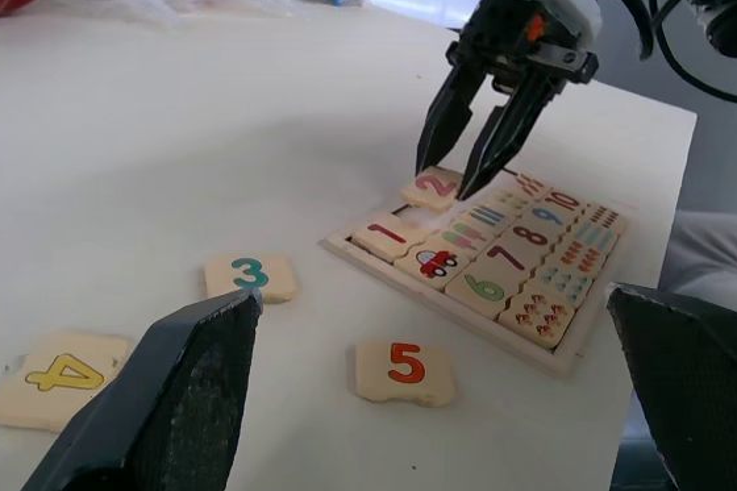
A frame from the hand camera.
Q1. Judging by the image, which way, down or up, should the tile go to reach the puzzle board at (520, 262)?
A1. up

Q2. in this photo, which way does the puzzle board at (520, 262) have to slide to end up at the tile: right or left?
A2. left

